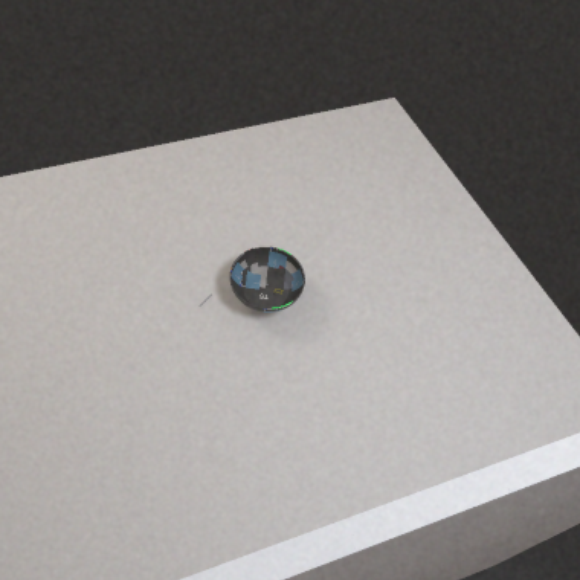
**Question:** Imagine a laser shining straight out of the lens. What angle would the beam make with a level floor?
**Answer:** about 56°

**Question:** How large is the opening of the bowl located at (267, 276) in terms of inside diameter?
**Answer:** about 0.145 m

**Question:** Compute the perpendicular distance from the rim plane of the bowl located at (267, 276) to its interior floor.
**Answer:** about 0.047 m

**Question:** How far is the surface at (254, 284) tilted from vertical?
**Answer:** about 89°

